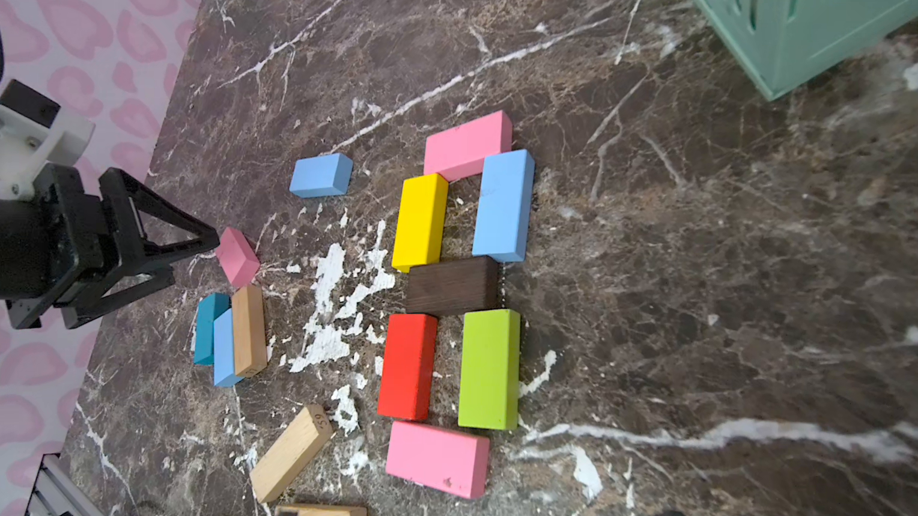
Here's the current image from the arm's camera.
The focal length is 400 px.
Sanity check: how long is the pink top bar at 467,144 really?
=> ~6.4 centimeters
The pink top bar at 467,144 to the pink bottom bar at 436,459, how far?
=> ~18.3 centimeters
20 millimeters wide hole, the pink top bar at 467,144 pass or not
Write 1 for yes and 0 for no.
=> 0
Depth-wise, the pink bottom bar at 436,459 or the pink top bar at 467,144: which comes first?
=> the pink bottom bar
